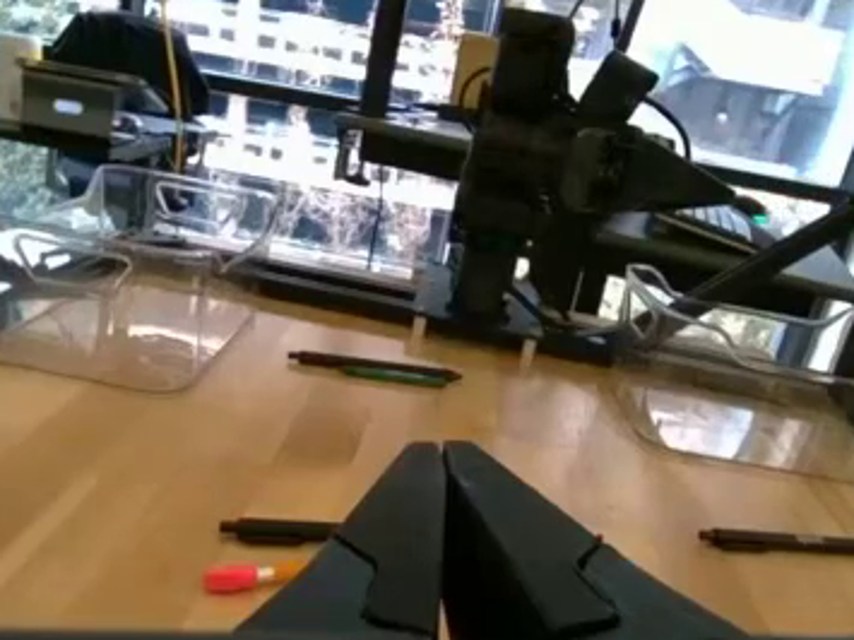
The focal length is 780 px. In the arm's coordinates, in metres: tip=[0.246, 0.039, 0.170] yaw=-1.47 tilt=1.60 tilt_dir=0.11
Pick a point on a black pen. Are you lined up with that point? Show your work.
Black pen: pixel (280, 532)
Going straight down, the gripper lands: below the image
Gap right in the image ≈ -0.028 m
Gap up in the image ≈ 0.277 m
Image right, in the arm's axes = (cos(yaw), sin(yaw)) = (cos(-1.47), sin(-1.47)) = (0.101, -0.995)
Image up, in the arm's axes = (-sin(yaw), cos(yaw)) = (0.995, 0.101)
Move = gap right × image right + gap up × image up = -0.028 × (0.101, -0.995) + 0.277 × (0.995, 0.101) = (0.273, 0.056) m
Target = tip + move = (0.246, 0.039) + (0.273, 0.056) = (0.519, 0.095) m
Distance to move = √(0.273² + 0.056²) = 0.279 m
Lined up (within 0.02 m)? 0.279 ≥ 0.02, so no
